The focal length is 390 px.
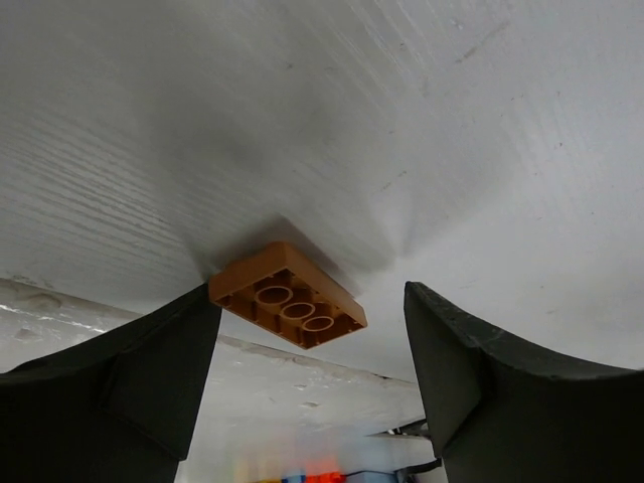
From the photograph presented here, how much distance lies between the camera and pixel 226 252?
0.13 m

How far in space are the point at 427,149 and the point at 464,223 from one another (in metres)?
0.04

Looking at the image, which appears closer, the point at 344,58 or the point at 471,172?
the point at 344,58

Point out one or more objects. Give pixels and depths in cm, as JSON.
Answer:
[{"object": "orange-brown lego", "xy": [287, 294], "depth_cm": 13.6}, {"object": "table", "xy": [403, 121], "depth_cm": 10.0}]

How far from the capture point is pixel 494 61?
3.58 inches

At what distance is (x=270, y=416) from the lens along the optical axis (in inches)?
11.84

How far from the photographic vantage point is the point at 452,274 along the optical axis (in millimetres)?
171

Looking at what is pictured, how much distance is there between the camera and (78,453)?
2.69 inches

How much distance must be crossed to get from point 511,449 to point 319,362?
0.17 metres

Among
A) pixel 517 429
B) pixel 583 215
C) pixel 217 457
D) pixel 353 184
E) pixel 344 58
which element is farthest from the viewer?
pixel 217 457

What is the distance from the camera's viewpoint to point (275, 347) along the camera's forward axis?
0.20 m

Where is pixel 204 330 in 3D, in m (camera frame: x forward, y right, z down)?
(0.134, -0.041, 0.028)

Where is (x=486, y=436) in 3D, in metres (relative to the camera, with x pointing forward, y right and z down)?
(0.074, 0.031, 0.036)

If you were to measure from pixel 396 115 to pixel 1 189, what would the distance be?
10.0 cm

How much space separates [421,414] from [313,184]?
35.4 cm

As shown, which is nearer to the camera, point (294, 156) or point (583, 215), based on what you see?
point (294, 156)

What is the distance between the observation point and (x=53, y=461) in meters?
0.06

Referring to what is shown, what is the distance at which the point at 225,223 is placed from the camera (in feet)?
0.40
